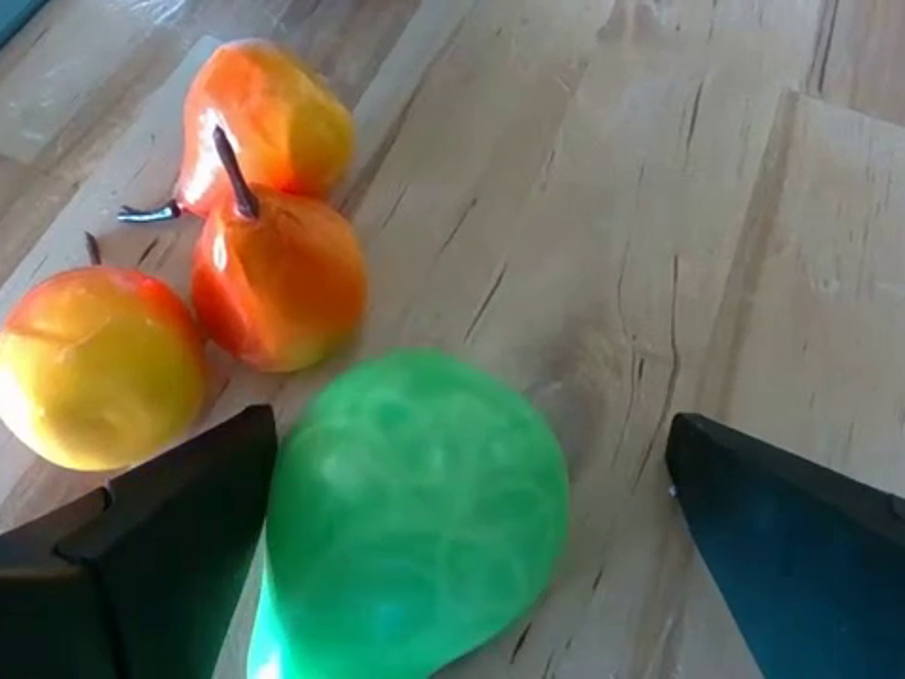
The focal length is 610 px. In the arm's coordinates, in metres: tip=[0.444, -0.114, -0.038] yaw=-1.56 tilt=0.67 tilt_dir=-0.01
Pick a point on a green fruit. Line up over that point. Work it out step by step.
Green fruit: at (408, 506)
Going straight down, the gripper lands at: (471, 450)
Error right in the image ≈ -0.011 m
Error up in the image ≈ -0.011 m
Image right, in the arm's axes = (cos(yaw), sin(yaw)) = (cos(-1.56), sin(-1.56)) = (0.011, -1.000)
Image up, in the arm's axes = (-sin(yaw), cos(yaw)) = (1.000, 0.011)
Move = error right · image right + error up · image up = -0.011 · (0.011, -1.000) + (-0.011) · (1.000, 0.011) = (-0.011, 0.011) m
New position = tip + move = (0.444, -0.114) + (-0.011, 0.011) = (0.433, -0.103) m
Distance to move = √((-0.011)² + 0.011²) = 0.016 m
Already lined up (within 0.02 m)? 0.016 < 0.02, so yes
